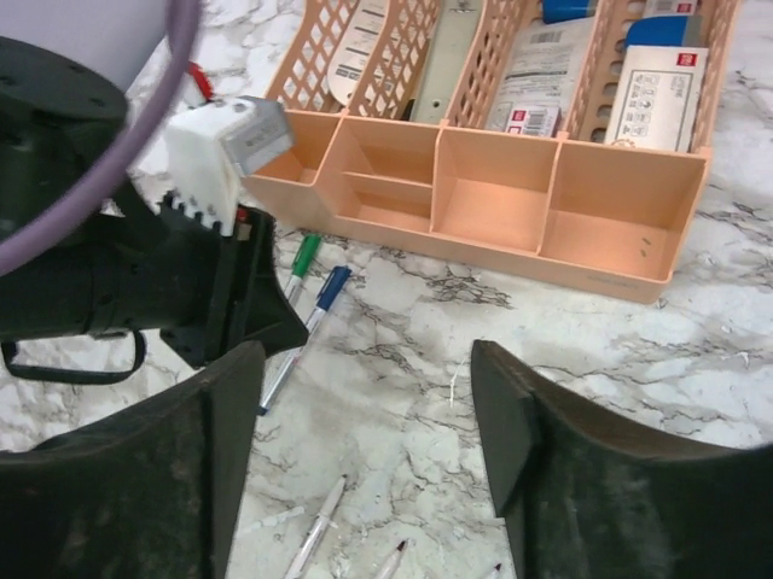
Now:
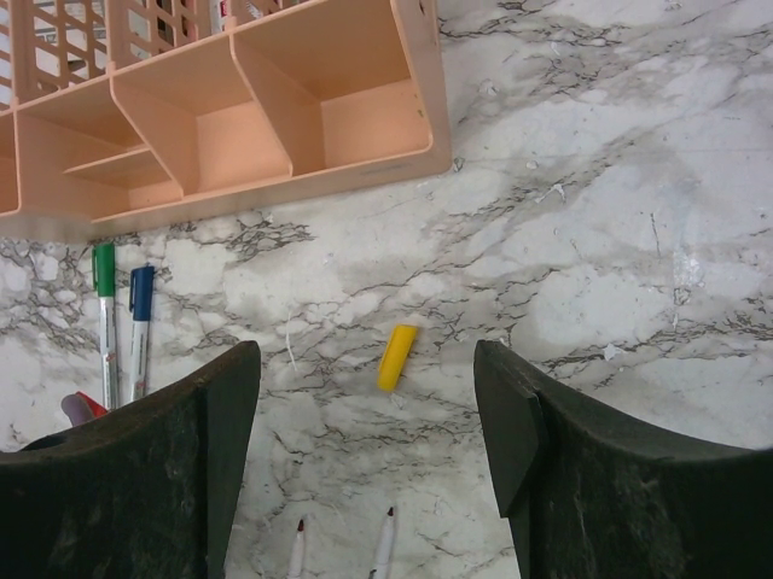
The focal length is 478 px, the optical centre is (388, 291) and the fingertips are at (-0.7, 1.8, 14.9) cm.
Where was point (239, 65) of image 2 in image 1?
[555, 166]
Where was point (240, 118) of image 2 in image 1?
[497, 195]
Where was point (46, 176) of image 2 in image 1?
[333, 170]
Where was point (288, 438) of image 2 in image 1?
[418, 462]
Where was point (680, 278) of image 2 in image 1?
out of view
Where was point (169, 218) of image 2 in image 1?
[384, 240]
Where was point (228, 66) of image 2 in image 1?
[530, 160]
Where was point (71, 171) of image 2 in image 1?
[350, 175]
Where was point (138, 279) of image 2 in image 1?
[337, 275]
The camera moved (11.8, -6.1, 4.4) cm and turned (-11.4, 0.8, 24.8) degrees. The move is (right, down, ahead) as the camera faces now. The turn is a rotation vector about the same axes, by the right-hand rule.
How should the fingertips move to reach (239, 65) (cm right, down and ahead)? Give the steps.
In image 1: (555, 166)
Lens distortion: small
Corrected for the turn = (555, 166) rotated by (11.4, -0.8, -24.8) degrees = (467, -4)
Shift in x = 467 - 239 = 228 px
Pixels from centre = 467 - 388 = 79 px
Depth = (focal length × move right - pixels from centre × move ahead) / shift = (478 × 11.8 - 79 × 4.4) / 228 = (5640.4 - 347.6) / 228 = 5292.8 / 228 = 23.2 cm
Right of the camera = (x - centre x) × depth / focal length = (239 - 388) × 23.2 / 478 = -7.2 cm
Down from the camera = (y - centre y) × depth / focal length = (65 - 291) × 23.2 / 478 = -11.0 cm
From the fingertips = (right, down, depth) - fingertips = (-7.2, -11.0, 23.2) - (-0.7, 1.8, 14.9) = (-6.5, -12.8, 8.3) cm
Is that point where the fingertips would close? no
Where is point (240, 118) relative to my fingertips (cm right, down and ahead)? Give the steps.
In image 1: (497, 195)
Lens distortion: small
Corrected for the turn = (497, 195) rotated by (11.4, -0.8, -24.8) degrees = (423, 55)
Shift in x = 423 - 240 = 183 px
Pixels from centre = 423 - 388 = 35 px
Depth = (focal length × move right - pixels from centre × move ahead) / shift = (478 × 11.8 - 35 × 4.4) / 183 = (5640.4 - 154) / 183 = 5486.4 / 183 = 30.0 cm
Right of the camera ≈ -9.4 cm
Down from the camera ≈ -11.0 cm
From the fingertips = (right, down, depth) - fingertips = (-9.4, -11.0, 30.0) - (-0.7, 1.8, 14.9) = (-8.7, -12.8, 15.1) cm
Is that point where the fingertips would close? no
